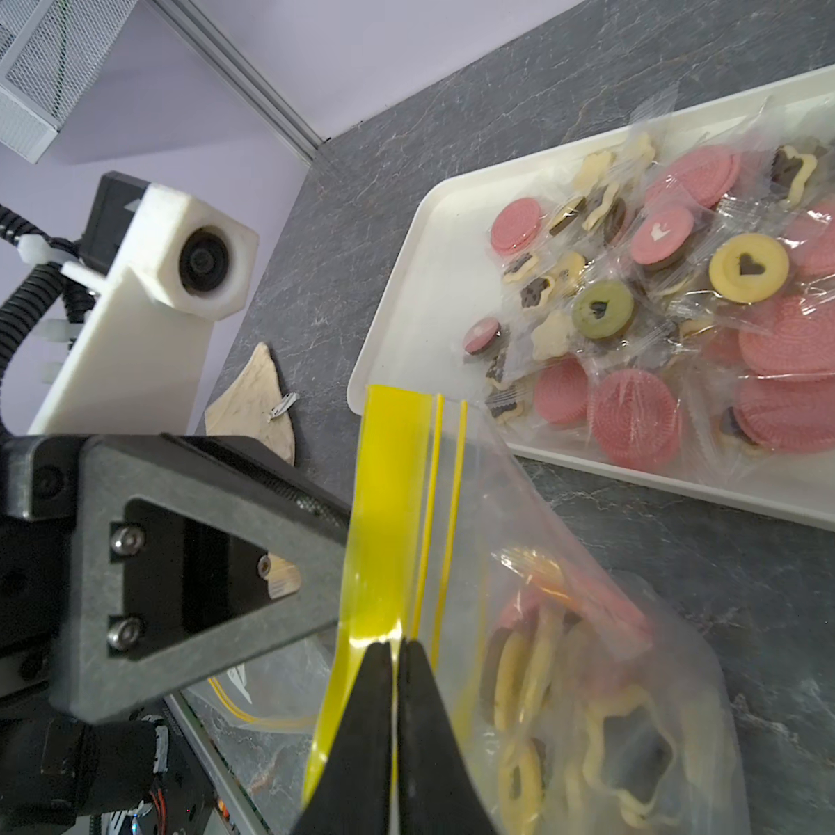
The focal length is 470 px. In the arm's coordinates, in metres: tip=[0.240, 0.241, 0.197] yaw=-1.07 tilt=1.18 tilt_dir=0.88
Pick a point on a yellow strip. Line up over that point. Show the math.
Yellow strip: at (387, 589)
Going straight down, the gripper lands at: (390, 672)
Gap right in the picture: about 0.003 m
Gap up in the picture: about 0.014 m
Picture right, in the arm's axes = (cos(yaw), sin(yaw)) = (cos(-1.07), sin(-1.07)) = (0.480, -0.877)
Picture up, in the arm's axes = (-sin(yaw), cos(yaw)) = (0.877, 0.480)
Move = gap right * picture right + gap up * picture up = 0.003 * (0.480, -0.877) + 0.014 * (0.877, 0.480) = (0.014, 0.004) m
New position = tip + move = (0.240, 0.241) + (0.014, 0.004) = (0.254, 0.245) m
Length of the move = sqrt(0.014^2 + 0.004^2) = 0.015 m
Already lined up (within 0.02 m)? 0.015 < 0.02, so yes
